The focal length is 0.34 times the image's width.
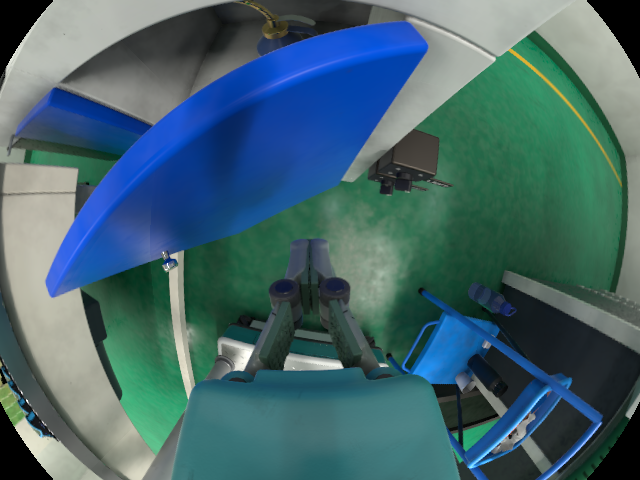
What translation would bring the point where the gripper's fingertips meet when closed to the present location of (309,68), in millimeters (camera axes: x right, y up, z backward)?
(2, 81, 72)

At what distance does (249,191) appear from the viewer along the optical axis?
0.207 meters

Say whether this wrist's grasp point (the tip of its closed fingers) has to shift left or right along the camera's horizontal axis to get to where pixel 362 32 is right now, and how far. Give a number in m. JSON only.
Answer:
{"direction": "right", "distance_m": 0.024}

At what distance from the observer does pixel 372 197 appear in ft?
2.494

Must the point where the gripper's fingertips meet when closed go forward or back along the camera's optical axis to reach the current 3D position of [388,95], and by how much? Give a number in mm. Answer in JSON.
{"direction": "back", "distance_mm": 27}

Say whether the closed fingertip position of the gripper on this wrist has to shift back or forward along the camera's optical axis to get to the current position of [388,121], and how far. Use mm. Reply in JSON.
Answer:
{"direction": "forward", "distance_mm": 64}

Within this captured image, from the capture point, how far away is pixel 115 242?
0.360 feet

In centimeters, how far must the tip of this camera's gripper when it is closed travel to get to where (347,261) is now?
67.0

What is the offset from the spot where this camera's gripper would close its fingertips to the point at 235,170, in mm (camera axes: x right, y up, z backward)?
(-50, 62, 4)

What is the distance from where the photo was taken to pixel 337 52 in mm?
62

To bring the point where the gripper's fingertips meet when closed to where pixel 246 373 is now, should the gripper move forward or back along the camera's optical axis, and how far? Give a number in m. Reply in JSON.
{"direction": "back", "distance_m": 0.075}

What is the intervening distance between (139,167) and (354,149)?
216mm

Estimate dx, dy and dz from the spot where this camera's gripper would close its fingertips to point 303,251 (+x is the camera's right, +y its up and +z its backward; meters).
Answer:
(-0.004, 0.010, 0.009)

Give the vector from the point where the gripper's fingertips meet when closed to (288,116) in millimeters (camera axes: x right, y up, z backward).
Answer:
(-9, 76, 43)

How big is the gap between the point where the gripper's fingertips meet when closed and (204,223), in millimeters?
175

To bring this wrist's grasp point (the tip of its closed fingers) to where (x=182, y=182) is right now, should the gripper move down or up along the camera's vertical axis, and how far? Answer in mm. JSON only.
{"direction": "up", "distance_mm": 49}

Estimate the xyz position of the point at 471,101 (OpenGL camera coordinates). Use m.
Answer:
(0.708, 0.647, -0.687)

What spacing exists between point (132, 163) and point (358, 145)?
21.1 cm

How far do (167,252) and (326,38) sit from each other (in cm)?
32.1

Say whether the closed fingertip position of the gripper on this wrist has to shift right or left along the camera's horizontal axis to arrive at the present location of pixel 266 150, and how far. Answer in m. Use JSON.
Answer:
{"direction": "left", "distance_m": 0.027}
